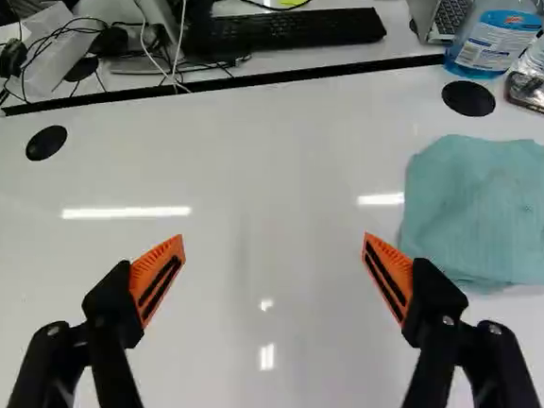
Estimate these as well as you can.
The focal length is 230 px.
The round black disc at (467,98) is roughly 9.3 centimetres across.
